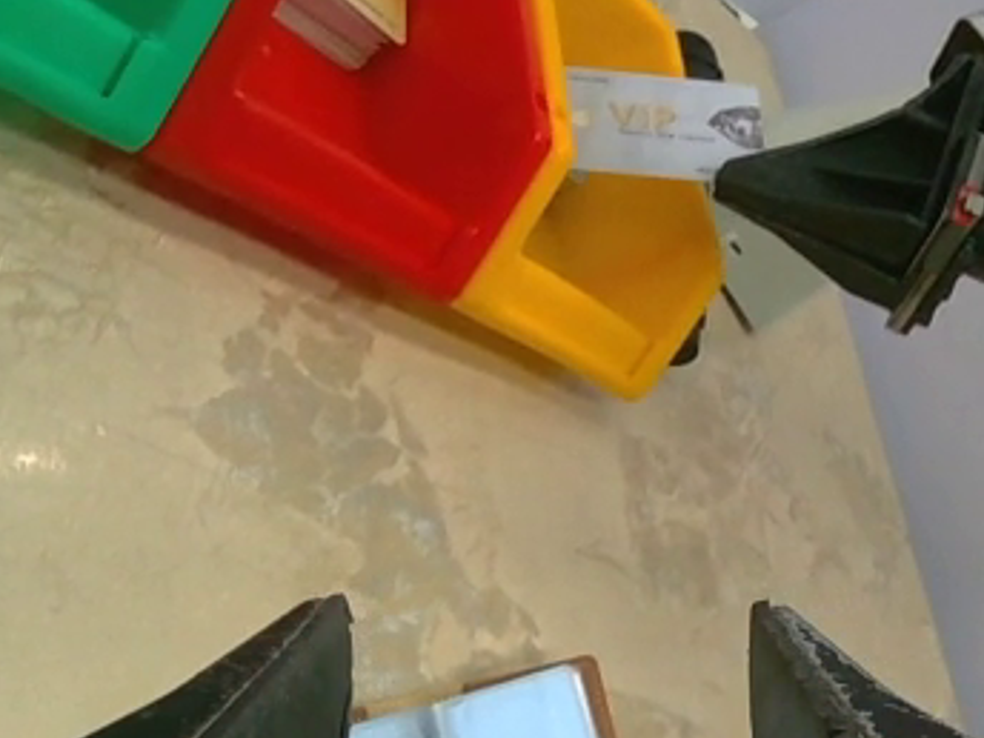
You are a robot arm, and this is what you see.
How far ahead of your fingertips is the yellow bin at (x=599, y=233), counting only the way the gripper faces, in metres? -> Around 0.329 m.
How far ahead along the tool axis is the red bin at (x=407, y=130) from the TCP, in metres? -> Around 0.280 m.
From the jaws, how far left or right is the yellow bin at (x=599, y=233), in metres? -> Right: 0.007 m.
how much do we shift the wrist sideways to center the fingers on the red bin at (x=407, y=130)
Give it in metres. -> Left: 0.064 m.
